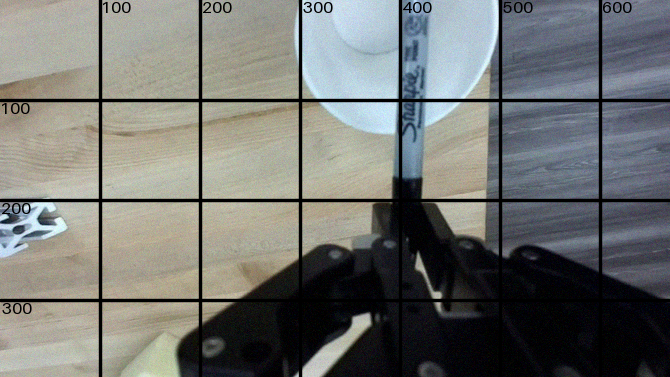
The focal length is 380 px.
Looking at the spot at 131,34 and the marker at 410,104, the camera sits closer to the marker at 410,104.
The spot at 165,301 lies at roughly 426 millimetres from the camera.
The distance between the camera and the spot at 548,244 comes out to 1529 millimetres.
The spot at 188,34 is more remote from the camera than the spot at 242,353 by 185 millimetres.
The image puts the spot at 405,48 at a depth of 152 millimetres.
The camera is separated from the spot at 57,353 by 479 millimetres.
